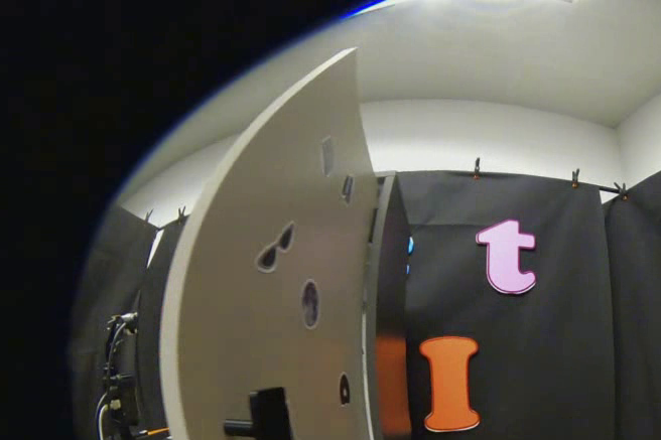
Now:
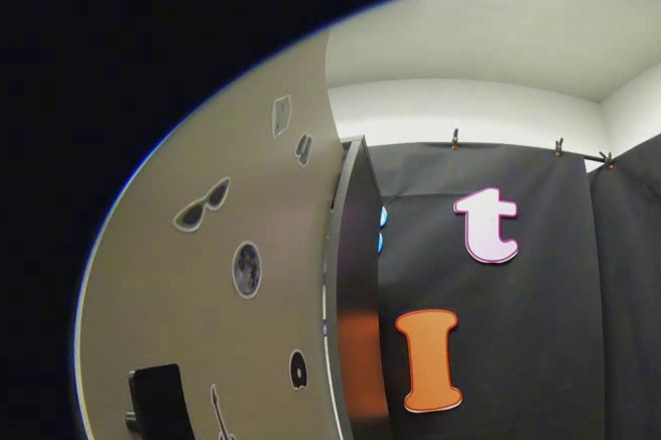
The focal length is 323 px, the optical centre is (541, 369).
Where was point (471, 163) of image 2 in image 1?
[492, 194]
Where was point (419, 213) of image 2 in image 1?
[443, 243]
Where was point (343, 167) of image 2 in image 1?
[379, 203]
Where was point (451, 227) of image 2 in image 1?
[474, 257]
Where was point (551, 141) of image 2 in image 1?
[568, 172]
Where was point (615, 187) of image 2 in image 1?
[628, 219]
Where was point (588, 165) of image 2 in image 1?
[603, 196]
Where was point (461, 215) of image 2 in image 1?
[483, 247]
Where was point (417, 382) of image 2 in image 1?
[438, 403]
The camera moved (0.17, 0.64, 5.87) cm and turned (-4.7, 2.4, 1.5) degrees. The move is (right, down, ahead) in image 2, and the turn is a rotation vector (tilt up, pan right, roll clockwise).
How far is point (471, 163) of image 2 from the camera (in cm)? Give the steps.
Match in image 1: (492, 194)
Lens distortion: too large to triangulate
Depth: about 89.0 cm
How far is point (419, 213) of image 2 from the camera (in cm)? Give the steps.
Match in image 1: (443, 243)
Lens distortion: too large to triangulate
Depth: about 84.4 cm
